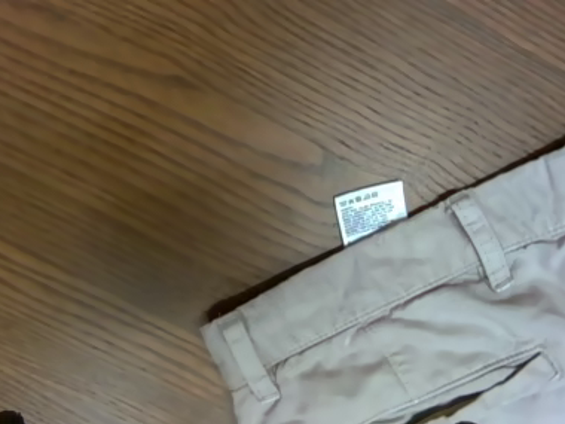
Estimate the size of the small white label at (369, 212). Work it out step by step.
Physical span ≈ 3.7 cm
Edge pixels: (337, 221), (405, 202)
Span in pixels = √((405 − 337)² + (221 − 202)²) = 71 px
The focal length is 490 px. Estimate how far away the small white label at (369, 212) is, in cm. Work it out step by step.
Depth = focal length × physical span / span in pixels = 490 × 3.7 / 71 = 25.5 cm
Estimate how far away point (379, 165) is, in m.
0.253
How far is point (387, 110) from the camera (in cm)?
24.7
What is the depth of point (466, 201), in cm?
25.6
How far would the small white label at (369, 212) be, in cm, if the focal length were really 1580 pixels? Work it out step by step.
Depth = focal length × physical span / span in pixels = 1580 × 3.7 / 71 = 82.3 cm
